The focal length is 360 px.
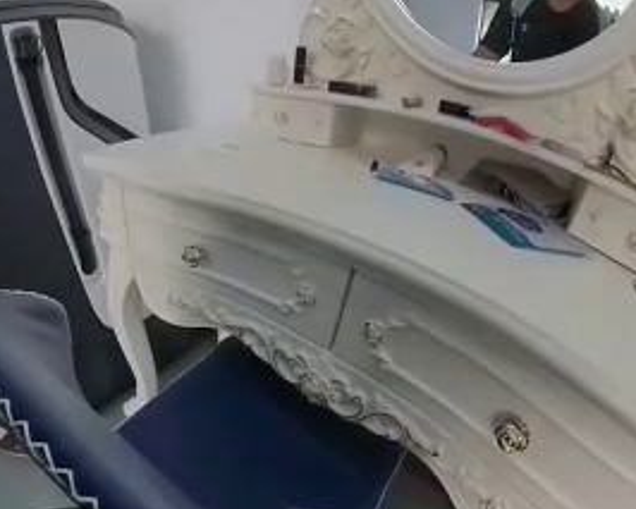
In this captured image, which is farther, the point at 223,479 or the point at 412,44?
the point at 412,44

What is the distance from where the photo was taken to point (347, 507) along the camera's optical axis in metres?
0.444

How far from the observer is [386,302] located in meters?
0.364

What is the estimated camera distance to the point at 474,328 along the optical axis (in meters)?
0.312

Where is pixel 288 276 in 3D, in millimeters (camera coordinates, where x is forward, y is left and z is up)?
(420, 33, -24)

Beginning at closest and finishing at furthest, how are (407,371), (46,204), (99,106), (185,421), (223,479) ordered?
(407,371) → (223,479) → (185,421) → (46,204) → (99,106)

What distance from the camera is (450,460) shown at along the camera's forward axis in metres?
0.356

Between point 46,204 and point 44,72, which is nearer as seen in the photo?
point 44,72

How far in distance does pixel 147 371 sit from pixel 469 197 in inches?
30.00

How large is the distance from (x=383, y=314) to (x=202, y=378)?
0.380 meters

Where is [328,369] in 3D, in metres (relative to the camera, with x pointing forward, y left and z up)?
(0.429, -0.017, -0.135)

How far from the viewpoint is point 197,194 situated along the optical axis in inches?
16.28

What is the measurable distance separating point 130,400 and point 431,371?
0.885m

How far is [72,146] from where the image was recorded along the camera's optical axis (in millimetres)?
637

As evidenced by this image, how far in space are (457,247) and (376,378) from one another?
0.160 meters

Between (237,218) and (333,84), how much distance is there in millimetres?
364

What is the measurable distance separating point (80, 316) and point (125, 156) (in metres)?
0.471

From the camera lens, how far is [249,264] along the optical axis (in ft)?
1.443

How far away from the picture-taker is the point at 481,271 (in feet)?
1.108

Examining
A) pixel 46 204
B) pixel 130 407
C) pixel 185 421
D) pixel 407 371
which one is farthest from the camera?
pixel 130 407

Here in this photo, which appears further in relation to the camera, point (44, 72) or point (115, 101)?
point (115, 101)

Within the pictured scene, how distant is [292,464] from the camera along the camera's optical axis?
1.590ft

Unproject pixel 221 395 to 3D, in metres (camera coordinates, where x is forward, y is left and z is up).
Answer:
(0.568, 0.157, -0.239)
